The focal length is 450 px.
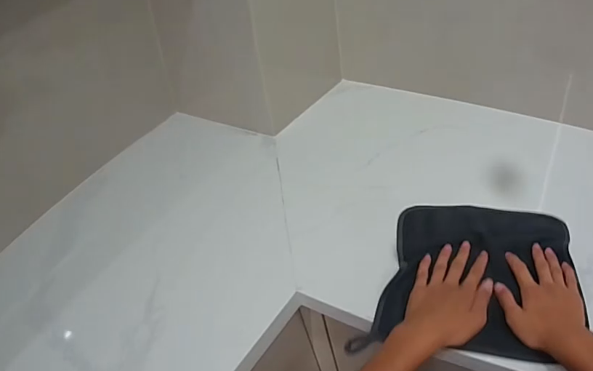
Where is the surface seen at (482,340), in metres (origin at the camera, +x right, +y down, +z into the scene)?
(0.218, 0.193, 0.487)

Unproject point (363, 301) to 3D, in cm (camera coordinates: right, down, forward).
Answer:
(8.5, 15.3, 57.6)

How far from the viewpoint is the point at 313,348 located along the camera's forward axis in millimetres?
750

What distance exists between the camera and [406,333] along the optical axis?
479mm

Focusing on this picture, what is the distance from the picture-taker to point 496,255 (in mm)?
580

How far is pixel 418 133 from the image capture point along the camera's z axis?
861 mm

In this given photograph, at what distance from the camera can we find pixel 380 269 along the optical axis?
612 millimetres

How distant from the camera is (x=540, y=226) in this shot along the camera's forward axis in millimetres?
612

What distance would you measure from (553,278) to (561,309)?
0.203 ft

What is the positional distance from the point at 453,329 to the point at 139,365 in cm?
40.2

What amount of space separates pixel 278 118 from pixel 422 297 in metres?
0.510

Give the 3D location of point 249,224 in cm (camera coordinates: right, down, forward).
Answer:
(-7.9, 6.4, 74.0)

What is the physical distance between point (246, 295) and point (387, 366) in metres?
0.248

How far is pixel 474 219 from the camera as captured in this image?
0.645 m

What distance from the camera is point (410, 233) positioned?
657mm

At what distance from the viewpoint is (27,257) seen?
741 millimetres
